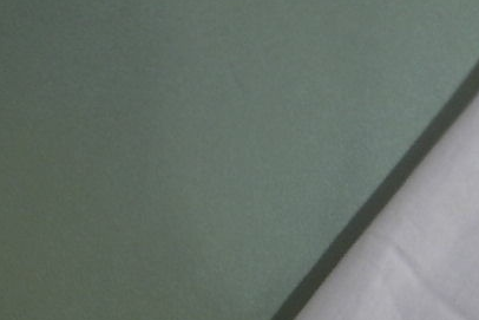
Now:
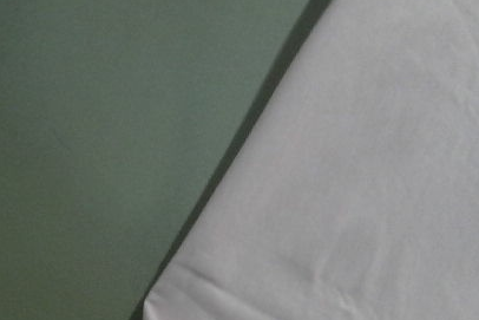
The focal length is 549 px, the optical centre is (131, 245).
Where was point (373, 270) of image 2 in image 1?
out of view
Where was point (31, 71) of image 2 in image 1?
out of view
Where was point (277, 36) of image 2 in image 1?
out of view
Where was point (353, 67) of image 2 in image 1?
out of view
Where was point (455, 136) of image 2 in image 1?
out of view
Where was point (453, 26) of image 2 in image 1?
out of view
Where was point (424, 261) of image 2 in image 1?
out of view
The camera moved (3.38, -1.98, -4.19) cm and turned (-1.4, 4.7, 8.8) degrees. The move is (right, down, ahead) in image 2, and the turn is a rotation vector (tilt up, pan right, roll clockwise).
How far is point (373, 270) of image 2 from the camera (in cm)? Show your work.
In image 1: out of view, so can't triangulate
Depth by eye ≈ 21.3 cm
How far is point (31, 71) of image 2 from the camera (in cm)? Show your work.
In image 1: out of view, so can't triangulate
Depth by eye ≈ 19.9 cm
